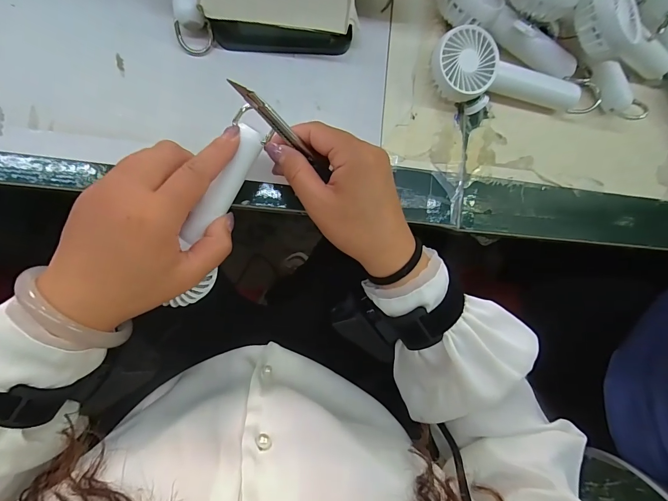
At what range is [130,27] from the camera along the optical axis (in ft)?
0.93

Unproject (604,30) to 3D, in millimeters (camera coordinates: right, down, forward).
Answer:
(217, -177, 277)

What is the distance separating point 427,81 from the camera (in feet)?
1.04

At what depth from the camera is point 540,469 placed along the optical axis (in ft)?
0.79

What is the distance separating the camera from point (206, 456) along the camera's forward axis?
7.84 inches

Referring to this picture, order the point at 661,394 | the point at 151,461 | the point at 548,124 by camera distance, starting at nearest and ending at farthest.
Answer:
the point at 151,461, the point at 548,124, the point at 661,394

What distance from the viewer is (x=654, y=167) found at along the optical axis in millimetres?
354

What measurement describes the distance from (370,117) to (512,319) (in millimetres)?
211

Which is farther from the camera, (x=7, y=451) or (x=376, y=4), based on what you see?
(x=376, y=4)

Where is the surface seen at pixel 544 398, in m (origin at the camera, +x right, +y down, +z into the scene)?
(0.394, 0.275, 0.643)

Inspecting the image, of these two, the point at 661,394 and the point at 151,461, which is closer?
the point at 151,461

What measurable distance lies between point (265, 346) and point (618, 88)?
16.24 inches

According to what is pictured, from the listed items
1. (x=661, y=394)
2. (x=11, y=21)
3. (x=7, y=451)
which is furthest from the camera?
(x=661, y=394)

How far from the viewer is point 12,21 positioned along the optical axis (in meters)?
0.27

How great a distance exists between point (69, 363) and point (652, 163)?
0.53 metres

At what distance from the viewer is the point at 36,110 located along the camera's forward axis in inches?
10.67

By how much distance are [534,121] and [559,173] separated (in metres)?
0.06

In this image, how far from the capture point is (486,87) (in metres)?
0.30

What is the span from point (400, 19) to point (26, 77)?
316 mm

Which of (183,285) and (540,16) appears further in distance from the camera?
(540,16)

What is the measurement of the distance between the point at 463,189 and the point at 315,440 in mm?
247

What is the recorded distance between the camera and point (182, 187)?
0.684ft

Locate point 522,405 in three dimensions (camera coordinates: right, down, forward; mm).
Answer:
(144, 118, 263)
